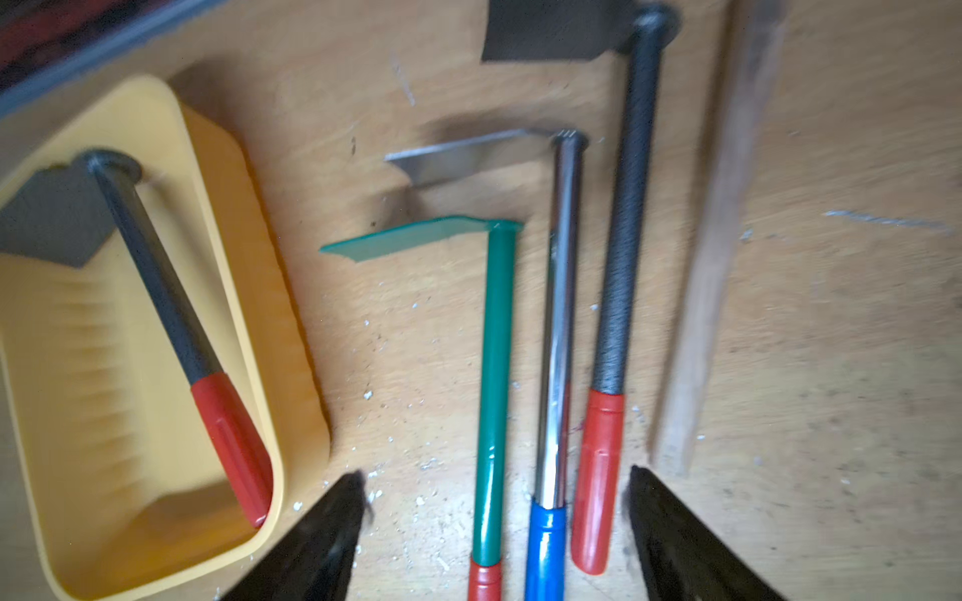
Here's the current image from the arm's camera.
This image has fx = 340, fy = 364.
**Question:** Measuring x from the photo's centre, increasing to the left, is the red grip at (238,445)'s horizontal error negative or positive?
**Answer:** positive

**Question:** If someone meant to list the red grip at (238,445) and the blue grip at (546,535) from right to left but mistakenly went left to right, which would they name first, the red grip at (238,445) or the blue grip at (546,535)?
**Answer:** the red grip

